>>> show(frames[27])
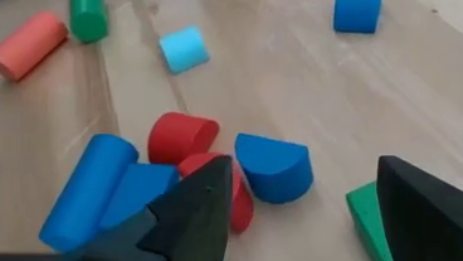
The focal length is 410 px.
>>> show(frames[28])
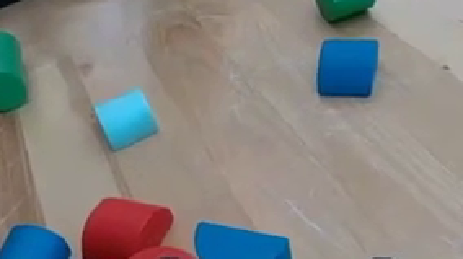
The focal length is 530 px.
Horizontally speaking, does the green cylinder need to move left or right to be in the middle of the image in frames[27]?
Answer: right
